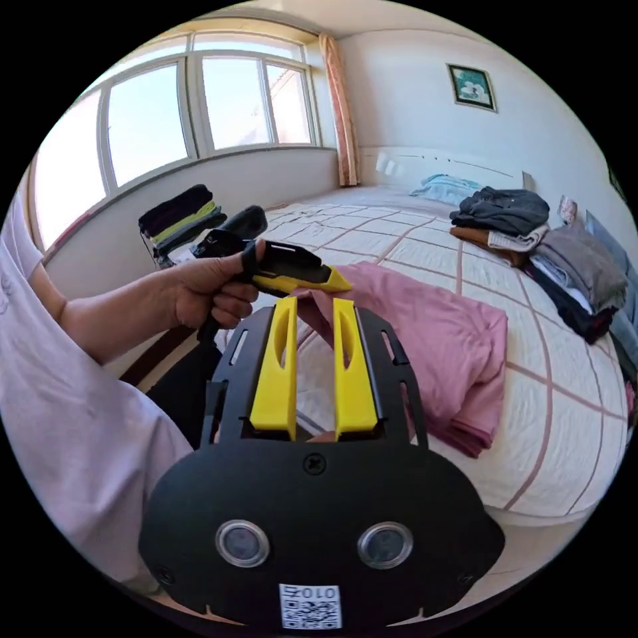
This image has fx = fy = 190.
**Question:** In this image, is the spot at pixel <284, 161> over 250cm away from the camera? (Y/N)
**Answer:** N

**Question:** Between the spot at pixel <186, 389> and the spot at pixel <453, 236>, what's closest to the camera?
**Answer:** the spot at pixel <186, 389>

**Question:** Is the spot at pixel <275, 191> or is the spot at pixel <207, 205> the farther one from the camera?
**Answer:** the spot at pixel <275, 191>

